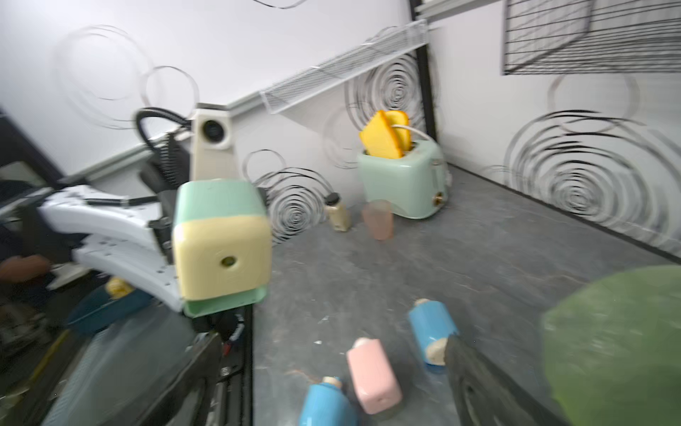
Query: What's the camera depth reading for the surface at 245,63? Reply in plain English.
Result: From the lens, the surface at 245,63 is about 61 centimetres away.
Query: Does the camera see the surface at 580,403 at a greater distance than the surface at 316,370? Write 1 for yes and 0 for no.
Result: 0
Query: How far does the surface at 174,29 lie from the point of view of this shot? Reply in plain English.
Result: In this image, the depth of the surface at 174,29 is roughly 55 centimetres.
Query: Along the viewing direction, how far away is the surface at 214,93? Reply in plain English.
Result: The range from the camera to the surface at 214,93 is 62 centimetres.
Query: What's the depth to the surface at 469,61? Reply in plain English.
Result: The surface at 469,61 appears at a camera distance of 60 centimetres.
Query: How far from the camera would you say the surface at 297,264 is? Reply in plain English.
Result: Measured from the camera, the surface at 297,264 is 67 centimetres away.
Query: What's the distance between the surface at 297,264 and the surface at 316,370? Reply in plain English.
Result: The surface at 316,370 lies at a distance from the surface at 297,264 of about 28 centimetres.
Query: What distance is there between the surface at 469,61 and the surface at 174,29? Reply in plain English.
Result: From the surface at 469,61 to the surface at 174,29 it is 71 centimetres.
